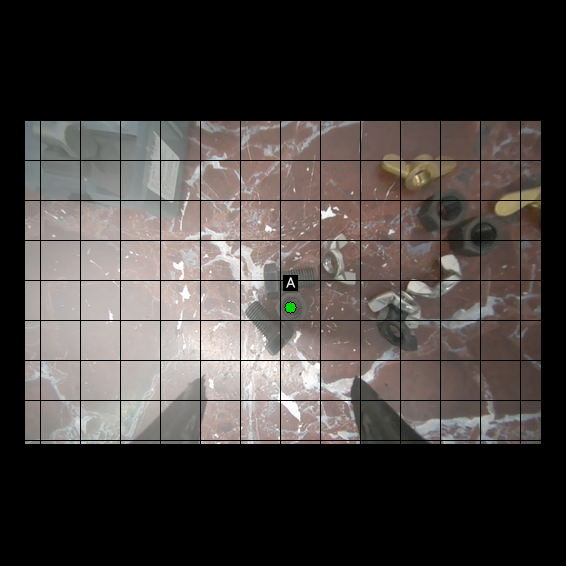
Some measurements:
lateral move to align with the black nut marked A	Right by 1.4 cm.
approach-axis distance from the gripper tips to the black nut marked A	6.9 cm.
